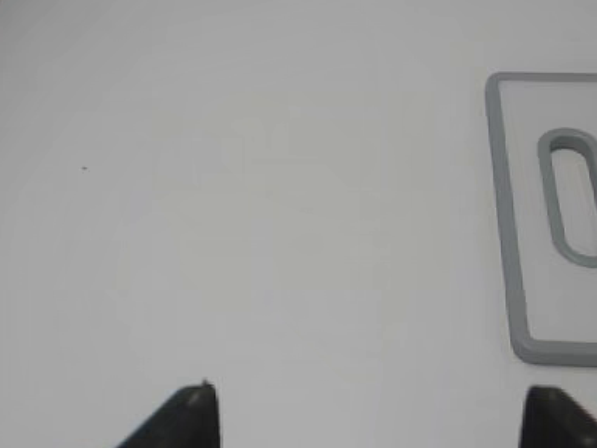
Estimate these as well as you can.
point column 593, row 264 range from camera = 16 in.
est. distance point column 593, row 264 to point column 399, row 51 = 9 in.
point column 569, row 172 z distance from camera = 18 in.
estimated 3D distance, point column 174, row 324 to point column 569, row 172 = 10 in.
